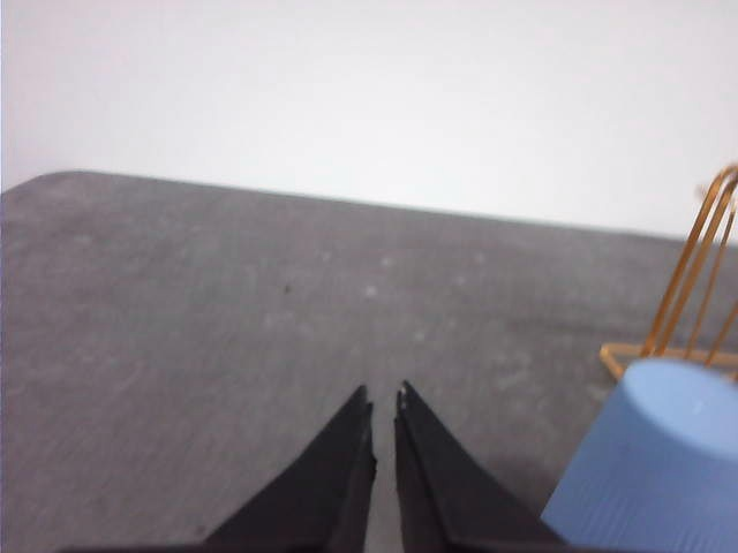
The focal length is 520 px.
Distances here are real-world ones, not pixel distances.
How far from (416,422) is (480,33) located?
64.0 cm

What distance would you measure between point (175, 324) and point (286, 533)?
36.6cm

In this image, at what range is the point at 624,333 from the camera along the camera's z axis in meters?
0.48

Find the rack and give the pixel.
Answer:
(692, 289)

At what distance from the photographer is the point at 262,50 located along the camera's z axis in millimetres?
650

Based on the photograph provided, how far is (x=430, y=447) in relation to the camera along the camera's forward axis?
0.311 feet

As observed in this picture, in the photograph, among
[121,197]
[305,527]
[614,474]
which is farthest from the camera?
[121,197]

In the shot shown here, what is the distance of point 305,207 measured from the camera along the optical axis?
2.271 ft

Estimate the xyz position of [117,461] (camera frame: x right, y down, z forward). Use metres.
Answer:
(-0.143, 0.099, 0.282)

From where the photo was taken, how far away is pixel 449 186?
72.9cm

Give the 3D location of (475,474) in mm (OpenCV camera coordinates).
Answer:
(15, 33, 86)

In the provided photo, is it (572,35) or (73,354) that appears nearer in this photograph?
(73,354)

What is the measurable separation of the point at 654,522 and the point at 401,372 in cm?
21.2

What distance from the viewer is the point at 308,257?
55.3 cm

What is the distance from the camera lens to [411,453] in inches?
3.71

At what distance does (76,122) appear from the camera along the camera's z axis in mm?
685

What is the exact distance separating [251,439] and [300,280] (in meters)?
0.21

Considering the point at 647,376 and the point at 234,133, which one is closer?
the point at 647,376
